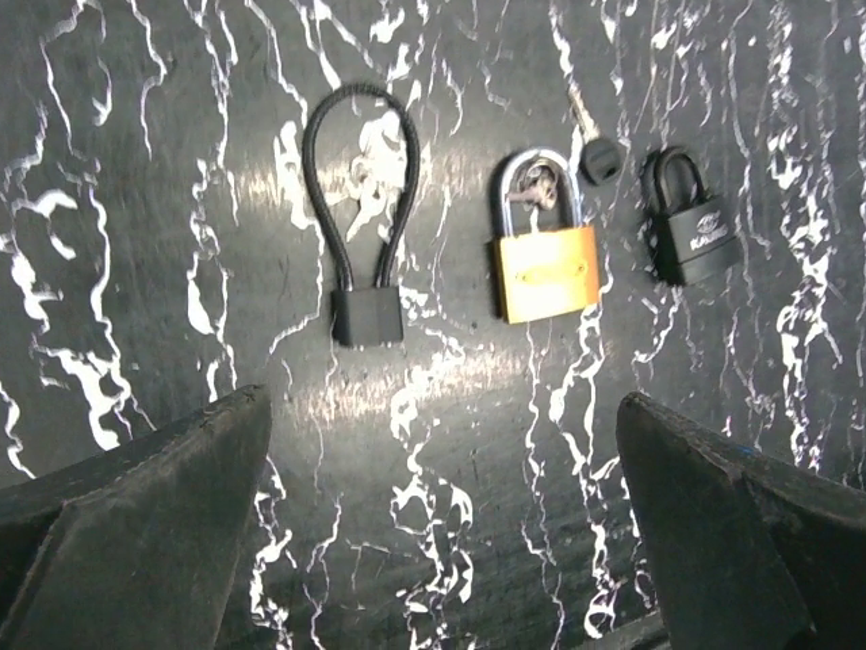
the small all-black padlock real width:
1.9 inches
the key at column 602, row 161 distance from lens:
14.7 inches
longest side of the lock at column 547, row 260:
4.0 inches
